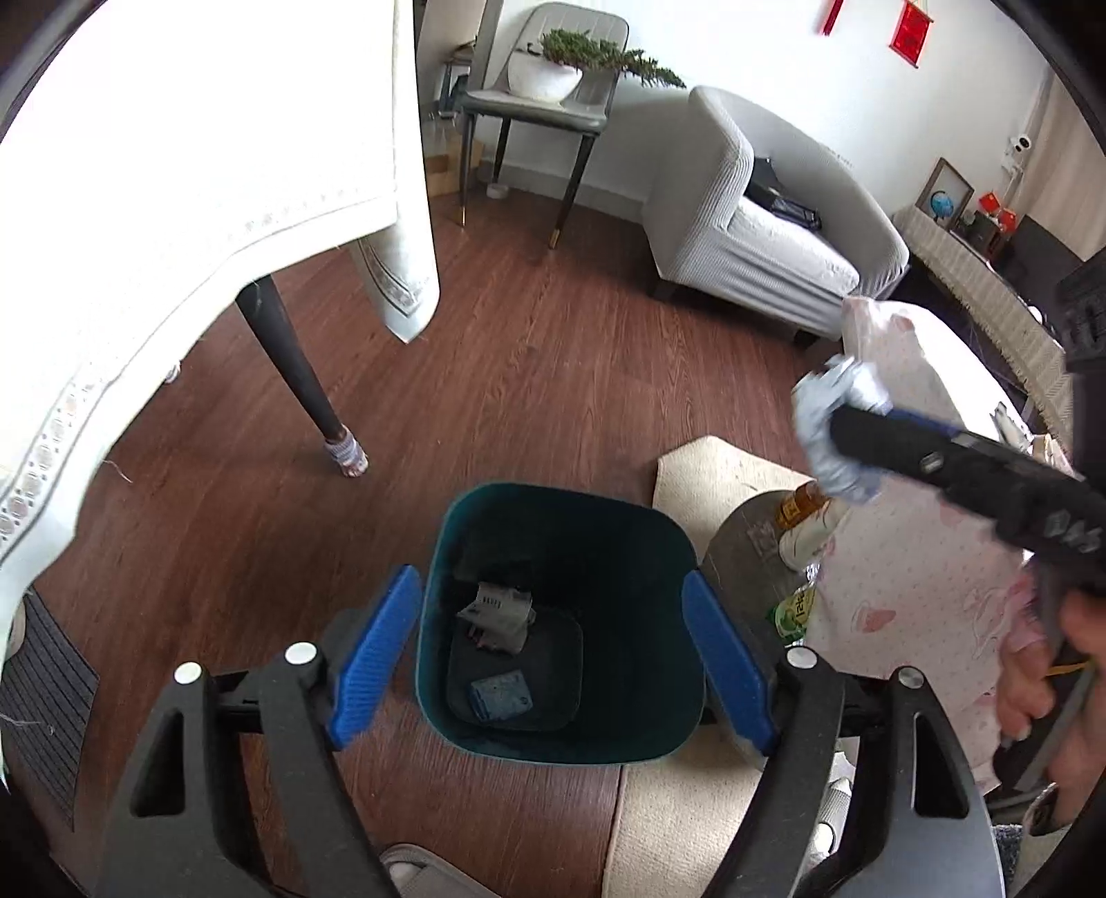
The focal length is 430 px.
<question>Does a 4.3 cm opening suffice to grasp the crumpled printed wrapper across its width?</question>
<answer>no</answer>
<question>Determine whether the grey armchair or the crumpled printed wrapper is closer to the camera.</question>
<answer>the crumpled printed wrapper</answer>
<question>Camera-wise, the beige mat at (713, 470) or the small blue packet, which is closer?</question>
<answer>the small blue packet</answer>
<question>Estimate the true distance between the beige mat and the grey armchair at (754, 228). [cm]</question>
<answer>~63.5 cm</answer>
